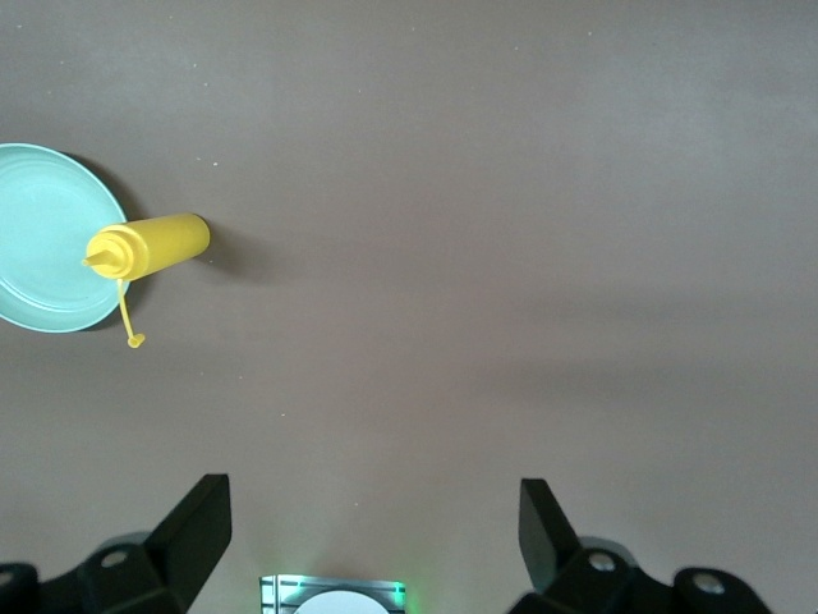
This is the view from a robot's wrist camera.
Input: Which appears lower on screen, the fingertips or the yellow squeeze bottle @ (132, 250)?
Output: The fingertips
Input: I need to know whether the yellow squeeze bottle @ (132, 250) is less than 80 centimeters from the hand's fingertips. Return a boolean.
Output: True
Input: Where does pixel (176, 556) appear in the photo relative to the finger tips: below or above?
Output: Below
